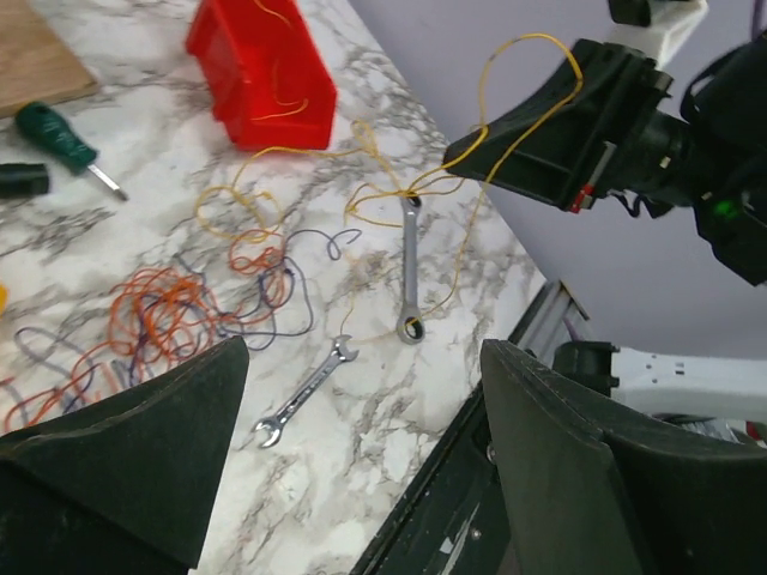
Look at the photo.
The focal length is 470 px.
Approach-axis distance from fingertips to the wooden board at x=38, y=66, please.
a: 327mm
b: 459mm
a
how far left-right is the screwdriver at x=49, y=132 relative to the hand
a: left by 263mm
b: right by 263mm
a
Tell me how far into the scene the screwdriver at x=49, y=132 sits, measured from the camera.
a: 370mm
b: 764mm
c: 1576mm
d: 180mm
a
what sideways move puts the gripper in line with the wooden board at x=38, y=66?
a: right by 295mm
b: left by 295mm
b
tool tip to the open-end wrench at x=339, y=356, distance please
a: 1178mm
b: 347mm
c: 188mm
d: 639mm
b
